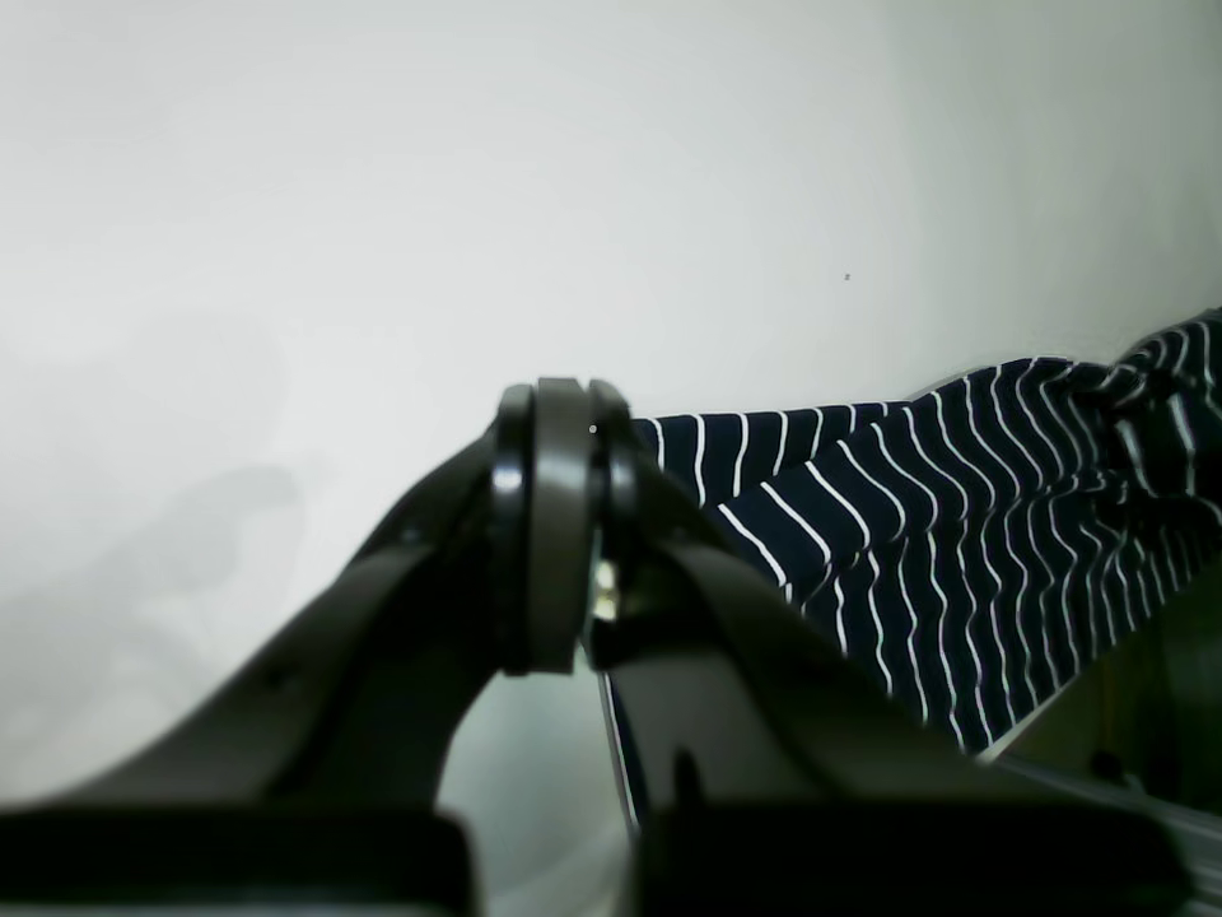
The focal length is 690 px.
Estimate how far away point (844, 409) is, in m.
0.350
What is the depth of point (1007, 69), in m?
0.441
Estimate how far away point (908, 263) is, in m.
0.384
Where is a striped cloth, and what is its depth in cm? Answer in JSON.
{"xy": [980, 520], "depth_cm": 39.8}
